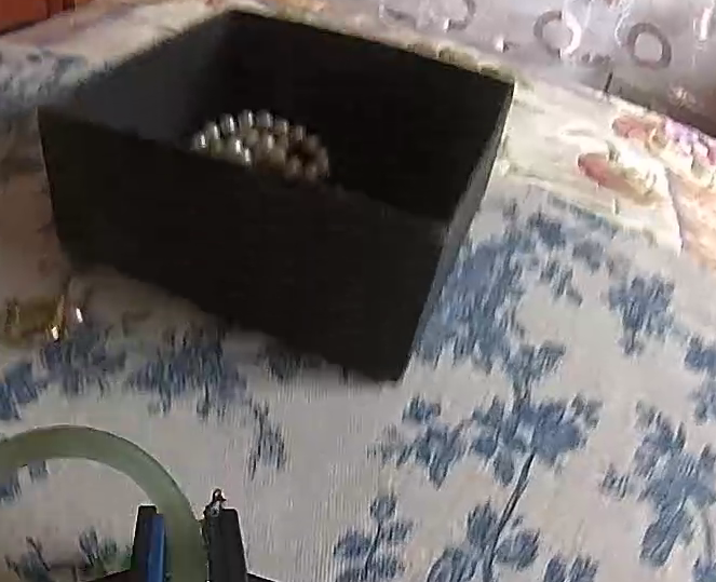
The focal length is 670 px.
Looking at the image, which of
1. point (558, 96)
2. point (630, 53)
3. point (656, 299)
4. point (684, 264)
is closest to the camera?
point (656, 299)

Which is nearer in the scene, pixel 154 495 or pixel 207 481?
pixel 154 495

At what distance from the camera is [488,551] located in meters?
0.16

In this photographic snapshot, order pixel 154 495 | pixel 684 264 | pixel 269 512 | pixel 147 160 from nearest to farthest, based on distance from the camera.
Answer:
pixel 154 495 → pixel 269 512 → pixel 147 160 → pixel 684 264

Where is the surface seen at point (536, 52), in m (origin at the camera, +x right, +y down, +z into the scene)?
(0.581, -0.732, 1.929)

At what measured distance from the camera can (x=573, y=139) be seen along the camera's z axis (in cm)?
107.9

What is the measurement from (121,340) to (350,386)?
0.07 metres

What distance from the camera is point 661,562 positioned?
166 millimetres

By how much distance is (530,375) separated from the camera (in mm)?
210

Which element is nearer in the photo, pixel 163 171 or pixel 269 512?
pixel 269 512

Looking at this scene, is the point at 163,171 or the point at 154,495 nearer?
the point at 154,495

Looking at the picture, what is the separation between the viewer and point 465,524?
0.16m

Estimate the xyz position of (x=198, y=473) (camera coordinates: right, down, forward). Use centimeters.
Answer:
(-3.9, 4.6, 16.0)

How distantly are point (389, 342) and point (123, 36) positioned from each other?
3.310 feet

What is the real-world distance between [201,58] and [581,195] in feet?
2.55

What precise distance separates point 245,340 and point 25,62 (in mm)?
255

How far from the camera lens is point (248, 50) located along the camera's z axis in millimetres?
273

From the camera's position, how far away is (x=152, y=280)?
204 millimetres

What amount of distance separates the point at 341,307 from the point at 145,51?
0.12m

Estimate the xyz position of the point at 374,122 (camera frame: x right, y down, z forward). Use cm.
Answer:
(0.9, -7.0, 27.3)

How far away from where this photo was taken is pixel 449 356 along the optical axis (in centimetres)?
20.9

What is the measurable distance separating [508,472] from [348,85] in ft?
0.55

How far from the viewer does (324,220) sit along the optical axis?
0.17 meters
